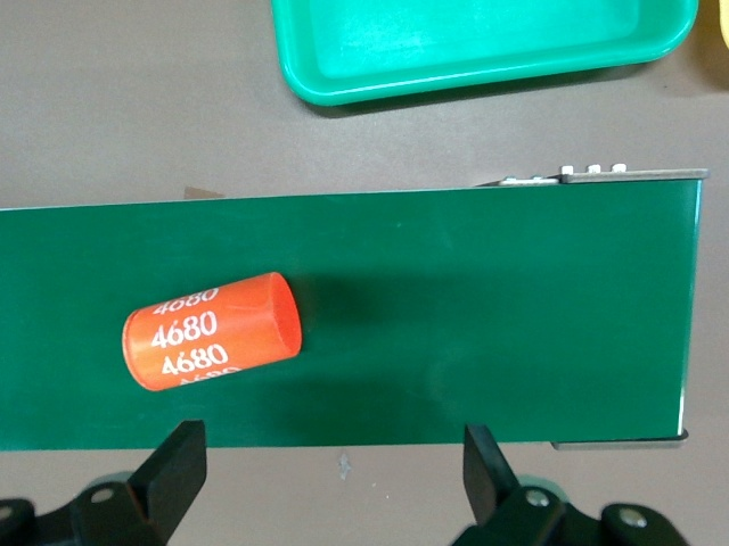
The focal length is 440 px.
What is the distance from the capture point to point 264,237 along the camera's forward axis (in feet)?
0.80

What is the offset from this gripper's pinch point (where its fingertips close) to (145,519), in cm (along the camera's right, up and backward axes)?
(-4.2, 0.1, 5.9)

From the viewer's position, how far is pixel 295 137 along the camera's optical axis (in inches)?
11.91

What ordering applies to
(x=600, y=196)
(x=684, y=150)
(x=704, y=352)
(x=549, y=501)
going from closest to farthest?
(x=549, y=501) < (x=600, y=196) < (x=684, y=150) < (x=704, y=352)

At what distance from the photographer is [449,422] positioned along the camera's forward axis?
0.837 ft

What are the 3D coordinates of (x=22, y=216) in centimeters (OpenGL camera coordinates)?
(-19.4, 3.3, -24.5)

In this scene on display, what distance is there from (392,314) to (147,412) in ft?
0.52

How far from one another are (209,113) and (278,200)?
113 millimetres

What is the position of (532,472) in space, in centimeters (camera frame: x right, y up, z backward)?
(12.6, -15.2, -33.5)

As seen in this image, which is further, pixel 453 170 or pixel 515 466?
pixel 515 466

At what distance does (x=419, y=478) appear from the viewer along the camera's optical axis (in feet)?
1.11

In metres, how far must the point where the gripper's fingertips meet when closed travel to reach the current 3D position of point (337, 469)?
0.20

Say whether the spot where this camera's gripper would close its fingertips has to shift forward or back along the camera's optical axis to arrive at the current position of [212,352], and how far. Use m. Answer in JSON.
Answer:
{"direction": "forward", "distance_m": 0.052}

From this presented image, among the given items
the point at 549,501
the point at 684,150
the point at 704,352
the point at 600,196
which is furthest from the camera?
the point at 704,352

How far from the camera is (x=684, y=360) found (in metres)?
0.25

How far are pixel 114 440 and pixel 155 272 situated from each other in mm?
109

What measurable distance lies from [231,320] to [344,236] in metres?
0.07

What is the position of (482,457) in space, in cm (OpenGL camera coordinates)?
(3.2, -5.2, -12.4)

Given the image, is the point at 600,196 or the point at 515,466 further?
the point at 515,466

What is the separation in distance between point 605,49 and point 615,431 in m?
0.23

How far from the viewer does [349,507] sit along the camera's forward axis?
0.35m

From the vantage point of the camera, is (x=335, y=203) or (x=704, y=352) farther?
(x=704, y=352)

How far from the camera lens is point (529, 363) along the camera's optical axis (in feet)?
0.82

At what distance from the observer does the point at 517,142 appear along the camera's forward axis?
297mm

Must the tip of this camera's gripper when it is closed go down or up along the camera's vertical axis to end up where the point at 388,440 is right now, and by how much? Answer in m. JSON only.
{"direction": "down", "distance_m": 0.038}

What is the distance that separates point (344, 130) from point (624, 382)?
0.23m

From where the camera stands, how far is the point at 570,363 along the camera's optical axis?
9.80 inches
